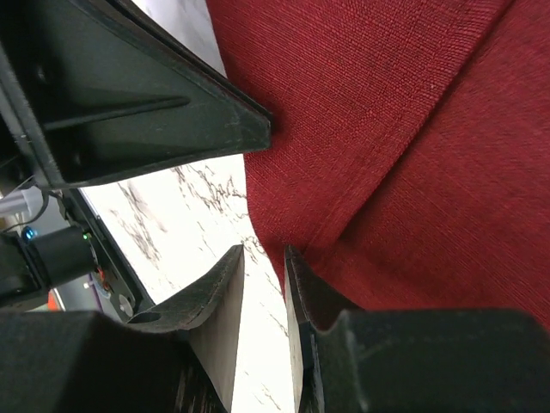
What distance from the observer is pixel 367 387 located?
0.106ft

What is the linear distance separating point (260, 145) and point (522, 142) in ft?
0.288

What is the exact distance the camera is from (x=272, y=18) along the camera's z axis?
0.136 meters

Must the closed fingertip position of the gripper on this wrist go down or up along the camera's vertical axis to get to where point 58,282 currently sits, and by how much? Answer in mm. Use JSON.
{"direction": "down", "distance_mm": 64}

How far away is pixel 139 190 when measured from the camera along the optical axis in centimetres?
29.1

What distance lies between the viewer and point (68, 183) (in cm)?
12.2

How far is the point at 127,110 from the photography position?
119mm

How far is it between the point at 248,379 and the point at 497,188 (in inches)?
9.30

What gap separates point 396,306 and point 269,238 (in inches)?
2.61

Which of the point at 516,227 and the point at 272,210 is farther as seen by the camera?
the point at 272,210

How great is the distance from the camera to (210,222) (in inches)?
9.12

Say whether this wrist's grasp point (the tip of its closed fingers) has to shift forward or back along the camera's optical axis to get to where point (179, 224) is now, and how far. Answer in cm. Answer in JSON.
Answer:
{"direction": "forward", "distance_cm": 11.4}

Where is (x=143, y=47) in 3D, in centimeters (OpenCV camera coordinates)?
(-4.5, -5.3, 11.1)

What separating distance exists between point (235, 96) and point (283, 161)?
0.037m

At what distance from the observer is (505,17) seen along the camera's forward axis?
0.091m

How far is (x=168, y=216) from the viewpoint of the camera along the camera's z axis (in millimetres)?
271

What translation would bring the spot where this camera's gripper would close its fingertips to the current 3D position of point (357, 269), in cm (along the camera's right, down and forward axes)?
(4.2, 0.8, 0.1)

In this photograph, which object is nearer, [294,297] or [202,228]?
[294,297]

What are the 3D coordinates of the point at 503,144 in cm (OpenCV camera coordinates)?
(6.8, -1.9, 10.1)

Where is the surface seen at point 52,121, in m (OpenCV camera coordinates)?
(-0.076, -0.029, 0.113)

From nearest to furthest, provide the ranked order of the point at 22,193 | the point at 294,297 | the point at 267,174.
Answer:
the point at 294,297, the point at 267,174, the point at 22,193

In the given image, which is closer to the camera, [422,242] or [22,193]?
[422,242]

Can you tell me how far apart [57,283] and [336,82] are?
0.393 m

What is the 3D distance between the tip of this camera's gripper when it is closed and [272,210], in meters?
0.023

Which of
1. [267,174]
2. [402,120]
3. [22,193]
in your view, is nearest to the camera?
[402,120]

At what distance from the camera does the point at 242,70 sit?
0.153 metres
